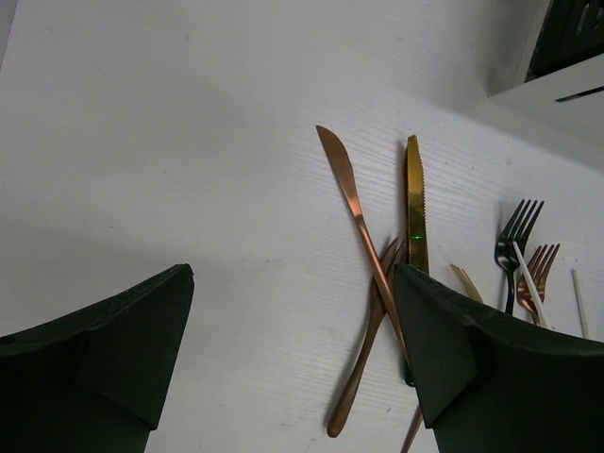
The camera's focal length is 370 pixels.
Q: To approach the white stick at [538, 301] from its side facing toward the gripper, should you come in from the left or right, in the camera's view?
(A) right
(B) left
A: B
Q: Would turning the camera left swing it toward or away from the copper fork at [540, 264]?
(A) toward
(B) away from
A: B
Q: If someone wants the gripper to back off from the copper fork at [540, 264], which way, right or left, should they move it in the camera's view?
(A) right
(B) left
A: B
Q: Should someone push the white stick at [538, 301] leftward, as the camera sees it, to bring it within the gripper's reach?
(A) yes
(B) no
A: A
